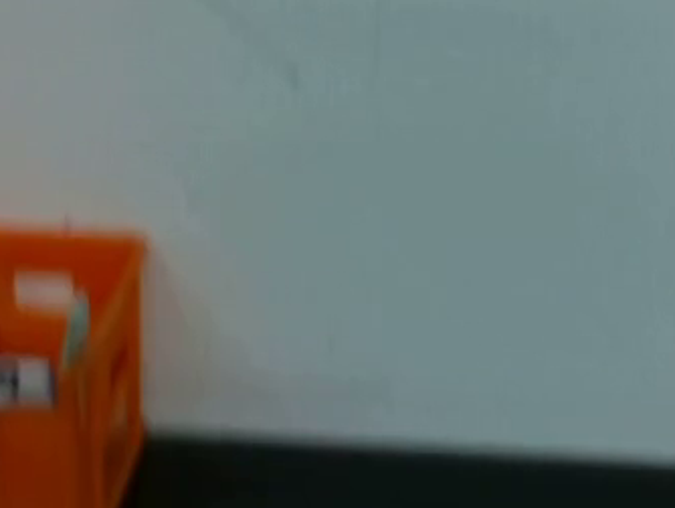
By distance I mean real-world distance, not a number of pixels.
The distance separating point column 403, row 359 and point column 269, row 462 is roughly 3.6in.
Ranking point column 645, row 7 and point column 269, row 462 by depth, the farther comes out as point column 269, row 462.
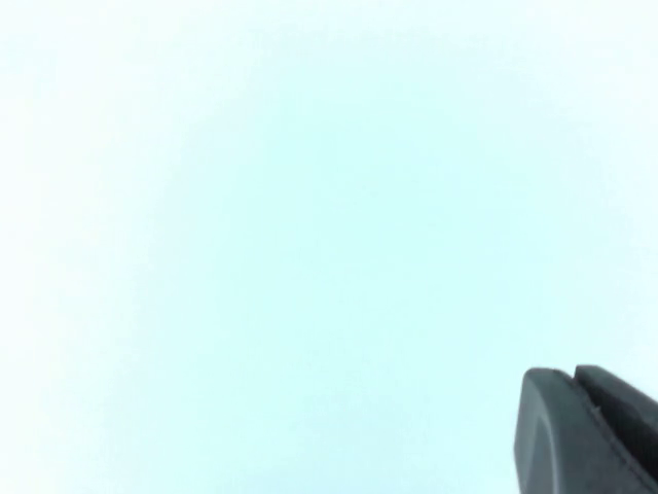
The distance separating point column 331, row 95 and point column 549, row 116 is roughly 4.6in.
